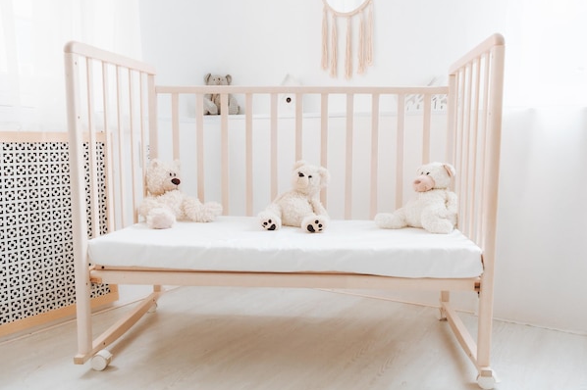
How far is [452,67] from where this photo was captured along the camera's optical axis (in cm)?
179

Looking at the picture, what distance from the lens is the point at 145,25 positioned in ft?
7.42

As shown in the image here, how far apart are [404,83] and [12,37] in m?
1.53

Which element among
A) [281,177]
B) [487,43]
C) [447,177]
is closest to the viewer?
[487,43]

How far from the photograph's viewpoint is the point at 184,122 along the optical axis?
239 centimetres

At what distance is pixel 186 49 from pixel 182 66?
0.09m

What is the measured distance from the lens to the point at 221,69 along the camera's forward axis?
269cm

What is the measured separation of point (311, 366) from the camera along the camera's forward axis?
1511 mm

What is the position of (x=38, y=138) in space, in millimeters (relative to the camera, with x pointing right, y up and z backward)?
(-857, 190, -1715)

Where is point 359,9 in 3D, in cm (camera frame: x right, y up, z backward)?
(30, 85, -232)

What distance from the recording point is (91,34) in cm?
186

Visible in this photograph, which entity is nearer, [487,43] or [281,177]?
[487,43]

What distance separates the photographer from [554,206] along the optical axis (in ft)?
5.77

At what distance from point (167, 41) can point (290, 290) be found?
1.29m

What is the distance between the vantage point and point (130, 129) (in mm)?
1959

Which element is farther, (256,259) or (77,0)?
(77,0)

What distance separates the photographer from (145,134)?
7.30ft

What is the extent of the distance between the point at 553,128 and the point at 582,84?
16cm

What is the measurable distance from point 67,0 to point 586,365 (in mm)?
2057

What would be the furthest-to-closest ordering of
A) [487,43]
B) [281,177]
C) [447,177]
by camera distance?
[281,177] > [447,177] > [487,43]

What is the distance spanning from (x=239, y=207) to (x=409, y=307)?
91cm

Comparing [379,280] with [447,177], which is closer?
[379,280]

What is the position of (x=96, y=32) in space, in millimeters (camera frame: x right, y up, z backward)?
(-730, 602, -1884)
